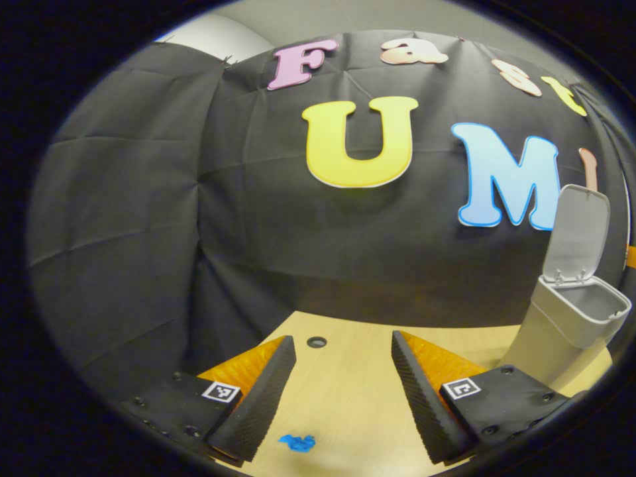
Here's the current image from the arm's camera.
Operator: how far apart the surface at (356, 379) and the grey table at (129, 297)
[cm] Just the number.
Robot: Grey table not visible
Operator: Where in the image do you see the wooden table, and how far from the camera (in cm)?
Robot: (348, 391), 31.7 cm
